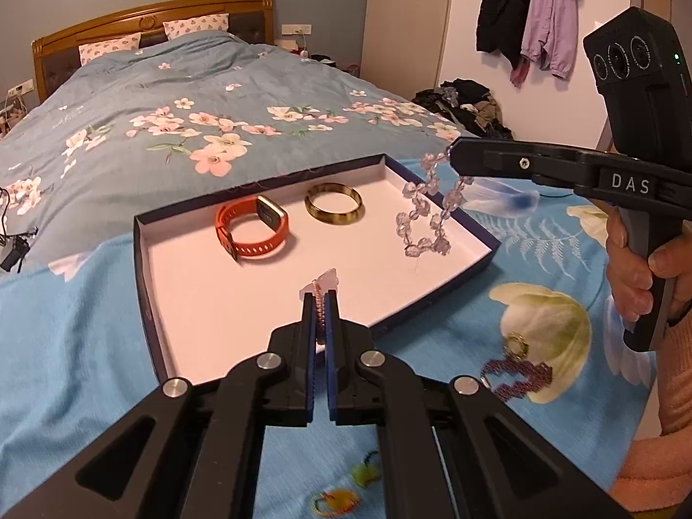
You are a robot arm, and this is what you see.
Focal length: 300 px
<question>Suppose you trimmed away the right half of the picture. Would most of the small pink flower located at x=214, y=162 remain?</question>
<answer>Yes.</answer>
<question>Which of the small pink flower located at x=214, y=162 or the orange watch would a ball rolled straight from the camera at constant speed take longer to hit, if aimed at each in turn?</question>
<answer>The small pink flower.</answer>
